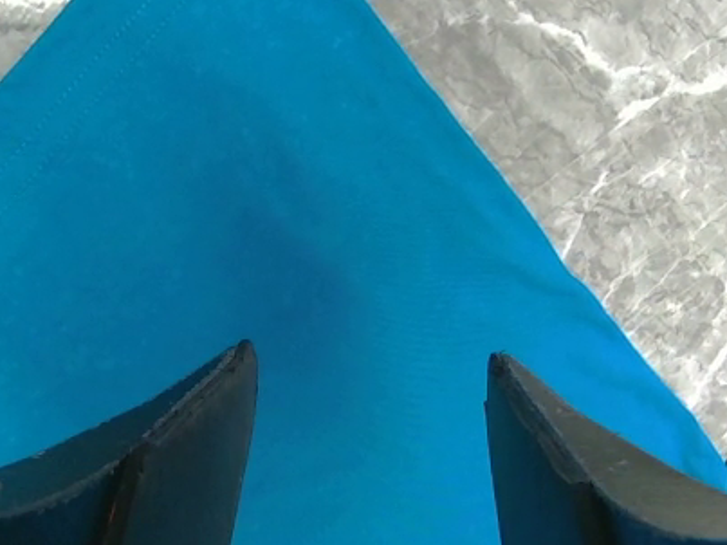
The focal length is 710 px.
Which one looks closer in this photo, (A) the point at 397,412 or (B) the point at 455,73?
(B) the point at 455,73

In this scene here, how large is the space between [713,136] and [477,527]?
0.660 ft

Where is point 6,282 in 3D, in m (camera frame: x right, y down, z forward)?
(-0.102, 0.003, 0.206)

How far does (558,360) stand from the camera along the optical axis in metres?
0.299

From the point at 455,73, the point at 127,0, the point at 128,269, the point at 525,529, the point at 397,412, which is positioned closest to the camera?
the point at 525,529

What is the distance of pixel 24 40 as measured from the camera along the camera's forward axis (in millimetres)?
193

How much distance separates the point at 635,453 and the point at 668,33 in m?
0.238

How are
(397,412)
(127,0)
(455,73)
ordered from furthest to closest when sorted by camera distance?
(397,412), (455,73), (127,0)

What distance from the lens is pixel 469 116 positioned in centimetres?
25.2

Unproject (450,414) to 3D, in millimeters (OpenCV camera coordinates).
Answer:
(35, 57, 284)

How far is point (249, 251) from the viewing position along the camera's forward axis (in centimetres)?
23.3

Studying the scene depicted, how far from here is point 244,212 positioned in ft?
0.750

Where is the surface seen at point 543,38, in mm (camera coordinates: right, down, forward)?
(66, -85, 255)

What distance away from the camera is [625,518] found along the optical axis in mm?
63

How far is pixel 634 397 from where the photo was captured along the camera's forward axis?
1.066 ft

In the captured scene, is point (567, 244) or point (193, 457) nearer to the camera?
point (193, 457)

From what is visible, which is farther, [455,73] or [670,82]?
[670,82]

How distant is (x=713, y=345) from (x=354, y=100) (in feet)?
0.745

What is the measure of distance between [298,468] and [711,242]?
0.213m

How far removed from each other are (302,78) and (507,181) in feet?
0.292

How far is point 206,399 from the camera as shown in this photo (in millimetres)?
113

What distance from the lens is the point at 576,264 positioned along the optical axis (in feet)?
0.954

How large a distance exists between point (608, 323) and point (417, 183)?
11.7cm
